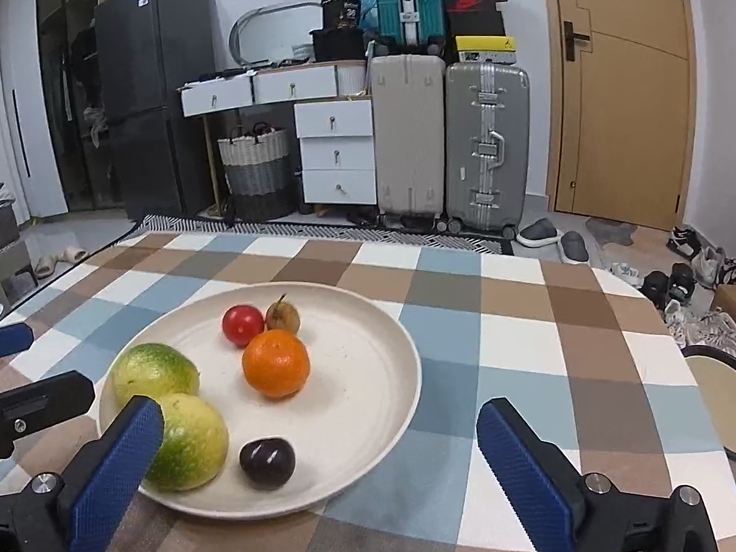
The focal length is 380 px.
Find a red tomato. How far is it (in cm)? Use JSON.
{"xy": [242, 323], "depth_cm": 26.0}
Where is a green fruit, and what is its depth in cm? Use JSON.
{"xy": [190, 454], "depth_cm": 15.2}
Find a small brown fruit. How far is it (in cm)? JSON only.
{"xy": [279, 317], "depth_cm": 26.7}
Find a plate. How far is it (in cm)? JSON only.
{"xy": [356, 404], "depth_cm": 21.8}
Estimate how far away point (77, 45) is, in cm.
169.7
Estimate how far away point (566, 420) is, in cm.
18.7
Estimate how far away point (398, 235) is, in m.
1.581
